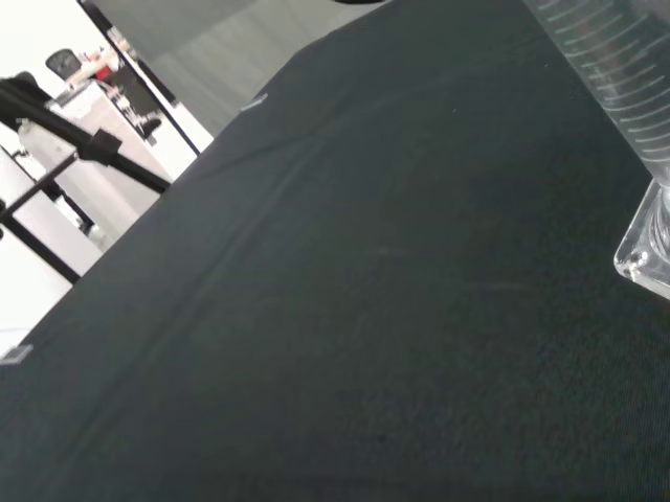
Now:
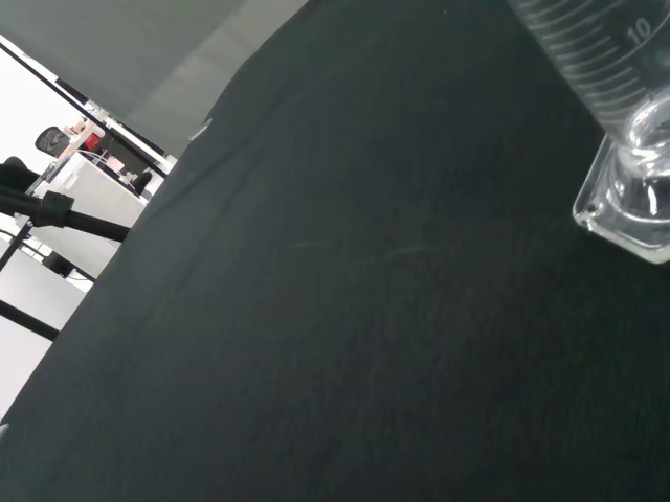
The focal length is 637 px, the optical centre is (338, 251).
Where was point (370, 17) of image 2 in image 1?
[460, 41]
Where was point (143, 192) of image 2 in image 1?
[149, 138]
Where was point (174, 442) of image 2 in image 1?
[245, 403]
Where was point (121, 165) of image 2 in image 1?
[127, 103]
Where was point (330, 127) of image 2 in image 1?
[415, 141]
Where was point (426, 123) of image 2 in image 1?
[528, 168]
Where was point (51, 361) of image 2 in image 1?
[83, 294]
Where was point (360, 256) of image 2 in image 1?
[454, 277]
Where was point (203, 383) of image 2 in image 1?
[276, 355]
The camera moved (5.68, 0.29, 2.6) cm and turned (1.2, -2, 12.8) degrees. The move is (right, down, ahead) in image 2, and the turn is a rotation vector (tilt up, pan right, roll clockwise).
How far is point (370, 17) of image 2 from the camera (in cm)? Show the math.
In image 1: (460, 41)
Lens distortion: small
Without the rotation = (460, 41) rotated by (-1.2, 2, -12.8) degrees = (434, 30)
Parallax in x = 434 - 370 = 64 px
Pixels from centre = 434 - 338 = 96 px
Depth = (focal length * move right - pixels from centre * move ahead) / parallax = (637 * 5.68 - 96 * 2.6) / 64 = (3618.16 - 249.6) / 64 = 3368.56 / 64 = 52.6 cm
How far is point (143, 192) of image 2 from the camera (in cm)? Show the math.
In image 1: (149, 138)
Lens distortion: small
Without the rotation = (149, 138) rotated by (-1.2, 2, -12.8) degrees = (155, 194)
Parallax in x = 155 - 143 = 12 px
Pixels from centre = 155 - 338 = -183 px
Depth = (focal length * move right - pixels from centre * move ahead) / parallax = (637 * 5.68 - (-183) * 2.6) / 12 = (3618.16 - (-475.8)) / 12 = 4093.96 / 12 = 341.2 cm
